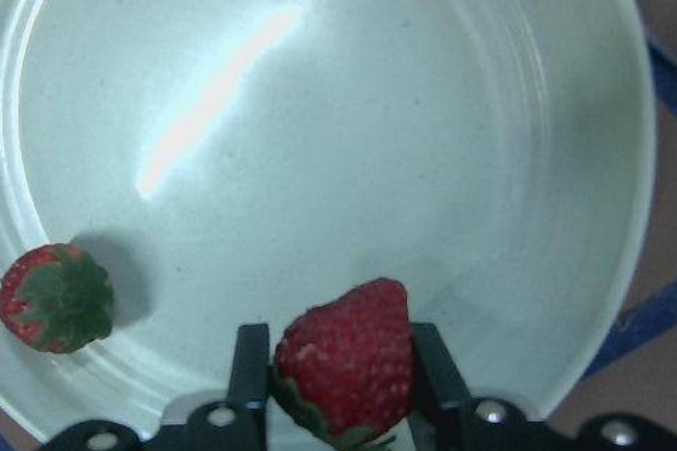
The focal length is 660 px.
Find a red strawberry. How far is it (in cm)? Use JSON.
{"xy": [55, 296], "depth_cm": 17.6}
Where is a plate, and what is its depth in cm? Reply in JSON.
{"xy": [277, 89], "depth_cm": 17.1}
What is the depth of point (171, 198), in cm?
18.6
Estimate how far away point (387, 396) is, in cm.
13.5
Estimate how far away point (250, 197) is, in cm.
18.0
